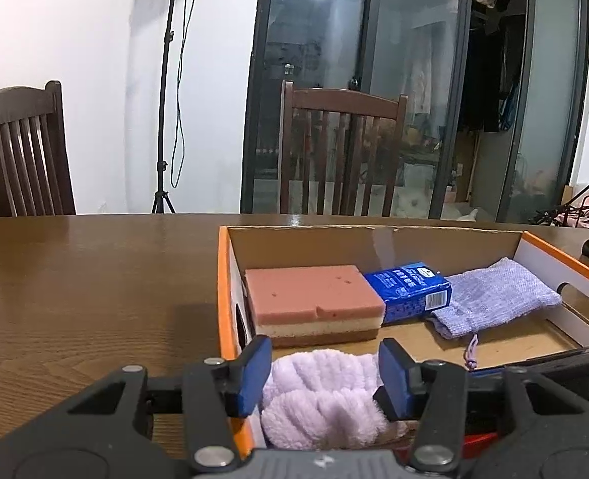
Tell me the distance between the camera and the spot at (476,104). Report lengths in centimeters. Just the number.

241

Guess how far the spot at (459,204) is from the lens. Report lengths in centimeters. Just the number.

268

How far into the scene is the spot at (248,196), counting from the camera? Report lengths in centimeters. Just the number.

197

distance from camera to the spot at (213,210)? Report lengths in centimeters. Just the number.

189

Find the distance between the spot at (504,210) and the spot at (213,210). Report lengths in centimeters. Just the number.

189

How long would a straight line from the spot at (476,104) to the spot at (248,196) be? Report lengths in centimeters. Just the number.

180

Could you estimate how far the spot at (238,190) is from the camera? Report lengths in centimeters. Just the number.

188

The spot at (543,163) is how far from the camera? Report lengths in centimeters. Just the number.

219

